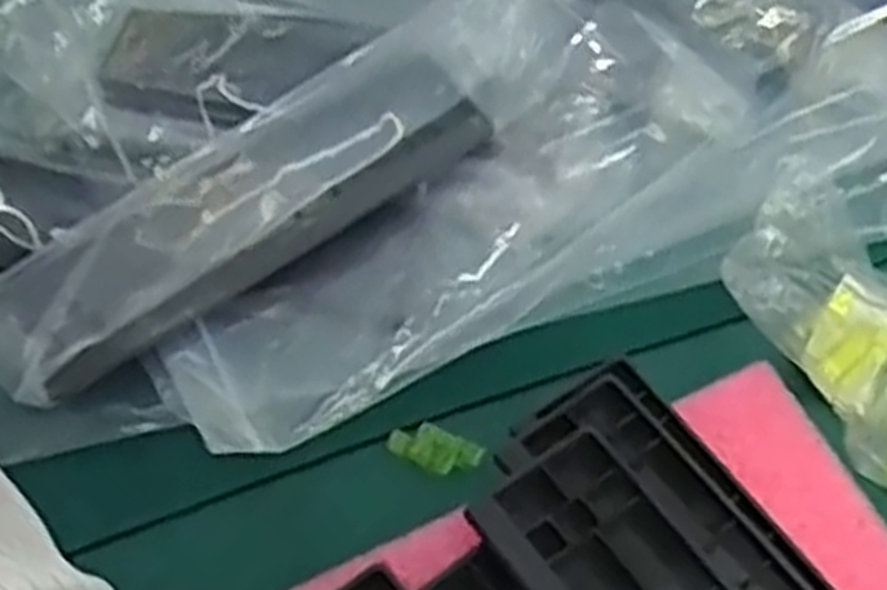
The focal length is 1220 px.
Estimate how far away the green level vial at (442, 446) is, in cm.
36.9
